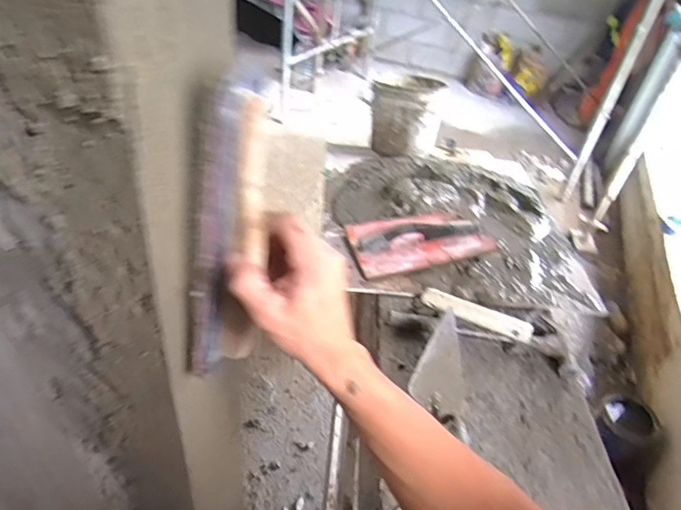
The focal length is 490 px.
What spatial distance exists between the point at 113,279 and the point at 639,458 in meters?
1.72

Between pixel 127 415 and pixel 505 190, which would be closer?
pixel 127 415

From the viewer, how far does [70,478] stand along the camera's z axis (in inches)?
24.89

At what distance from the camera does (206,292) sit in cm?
36.4

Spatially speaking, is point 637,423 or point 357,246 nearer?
point 357,246

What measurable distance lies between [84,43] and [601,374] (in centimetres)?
206.6

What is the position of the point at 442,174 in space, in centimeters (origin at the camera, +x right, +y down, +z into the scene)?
(25.2, -19.9, 120.0)

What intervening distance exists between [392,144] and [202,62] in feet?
3.48

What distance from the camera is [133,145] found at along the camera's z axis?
27.5 centimetres

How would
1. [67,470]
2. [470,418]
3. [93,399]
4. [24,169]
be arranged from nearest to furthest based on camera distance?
[24,169]
[93,399]
[67,470]
[470,418]

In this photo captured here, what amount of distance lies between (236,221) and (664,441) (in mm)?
1663

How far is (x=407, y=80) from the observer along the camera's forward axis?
1.42 metres

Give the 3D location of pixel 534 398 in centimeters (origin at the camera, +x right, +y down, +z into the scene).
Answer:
(31.6, 23.4, 79.3)

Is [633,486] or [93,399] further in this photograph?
[633,486]

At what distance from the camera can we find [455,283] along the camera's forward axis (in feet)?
3.12

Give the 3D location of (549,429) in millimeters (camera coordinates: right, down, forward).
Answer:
(321, 268, 747)

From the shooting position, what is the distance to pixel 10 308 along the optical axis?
0.42 meters

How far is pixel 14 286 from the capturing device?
0.40 metres

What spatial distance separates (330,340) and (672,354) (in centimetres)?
177.6

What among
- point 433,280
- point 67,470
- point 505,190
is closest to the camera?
point 67,470

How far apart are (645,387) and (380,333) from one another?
4.751 ft

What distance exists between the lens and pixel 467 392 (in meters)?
0.78

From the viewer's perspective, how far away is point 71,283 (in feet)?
1.22
